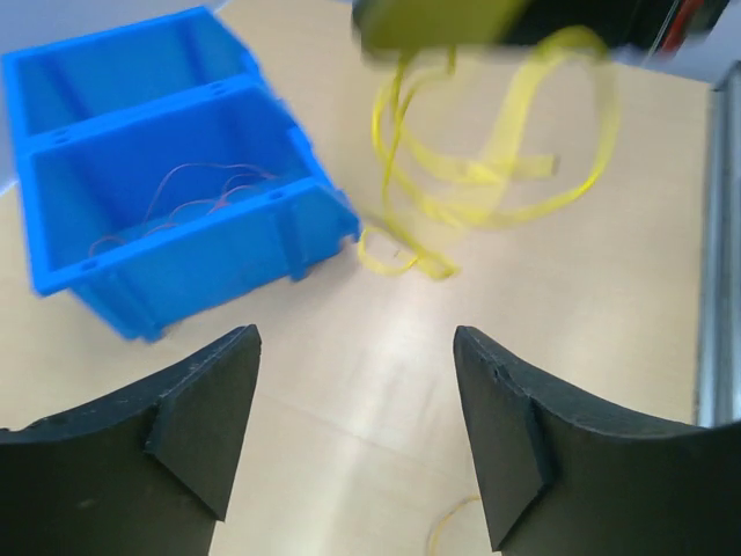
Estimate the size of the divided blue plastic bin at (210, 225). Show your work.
Physical span: about 24.4 cm
Opposite edges: (24, 210), (308, 141)
Apparent span = sqrt((308 - 24)^2 + (210 - 141)^2) = 292 px
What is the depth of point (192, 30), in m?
0.485
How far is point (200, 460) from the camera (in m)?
0.098
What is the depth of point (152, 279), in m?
0.340
